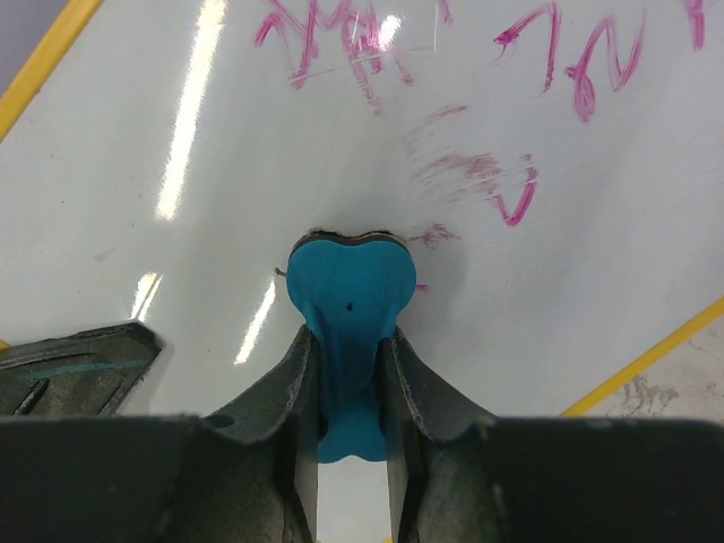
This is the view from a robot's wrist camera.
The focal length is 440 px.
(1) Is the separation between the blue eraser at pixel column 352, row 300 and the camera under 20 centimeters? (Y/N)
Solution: Y
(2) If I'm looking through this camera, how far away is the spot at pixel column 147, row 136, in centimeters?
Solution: 12.4 centimeters
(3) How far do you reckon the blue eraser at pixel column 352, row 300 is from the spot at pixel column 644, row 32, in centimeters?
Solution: 10.7 centimeters
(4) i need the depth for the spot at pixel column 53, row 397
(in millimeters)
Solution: 147 millimeters
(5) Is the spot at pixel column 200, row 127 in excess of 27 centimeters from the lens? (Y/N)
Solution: N
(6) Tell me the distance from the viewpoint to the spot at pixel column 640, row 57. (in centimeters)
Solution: 12.0 centimeters
